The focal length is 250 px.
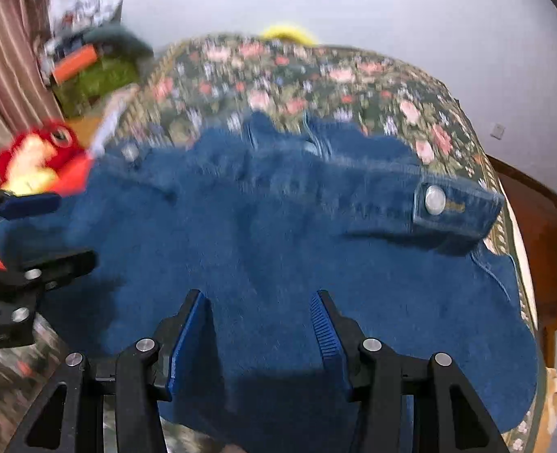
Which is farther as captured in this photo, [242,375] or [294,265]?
[294,265]

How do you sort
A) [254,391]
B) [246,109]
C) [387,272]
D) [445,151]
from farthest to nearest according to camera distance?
[246,109], [445,151], [387,272], [254,391]

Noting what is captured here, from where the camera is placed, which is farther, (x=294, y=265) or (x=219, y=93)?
(x=219, y=93)

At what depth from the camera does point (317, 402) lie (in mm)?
108

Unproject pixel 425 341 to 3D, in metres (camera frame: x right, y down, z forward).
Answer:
(0.094, 0.070, 0.125)

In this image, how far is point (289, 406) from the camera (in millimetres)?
107

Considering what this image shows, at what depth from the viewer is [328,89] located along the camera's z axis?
365mm

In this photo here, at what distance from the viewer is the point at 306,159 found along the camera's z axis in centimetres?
18.5

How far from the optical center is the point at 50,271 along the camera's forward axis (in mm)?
91

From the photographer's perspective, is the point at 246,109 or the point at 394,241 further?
the point at 246,109

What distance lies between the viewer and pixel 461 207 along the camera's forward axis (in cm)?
13.5

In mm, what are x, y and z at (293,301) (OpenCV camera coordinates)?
(9, 43, 139)

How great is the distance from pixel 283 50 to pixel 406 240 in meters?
0.48

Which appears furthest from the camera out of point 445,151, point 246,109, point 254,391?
point 246,109

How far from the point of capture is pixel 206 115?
36.7 cm

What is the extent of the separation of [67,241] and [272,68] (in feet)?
1.42

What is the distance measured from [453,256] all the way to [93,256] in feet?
0.81

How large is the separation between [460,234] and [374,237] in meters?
0.07

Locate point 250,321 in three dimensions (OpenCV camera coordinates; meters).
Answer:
(-0.015, 0.053, 0.131)

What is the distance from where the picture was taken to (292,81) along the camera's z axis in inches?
15.55

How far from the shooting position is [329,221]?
0.17 meters

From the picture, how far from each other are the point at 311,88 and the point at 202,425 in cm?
45.0

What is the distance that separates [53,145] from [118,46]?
0.99 m
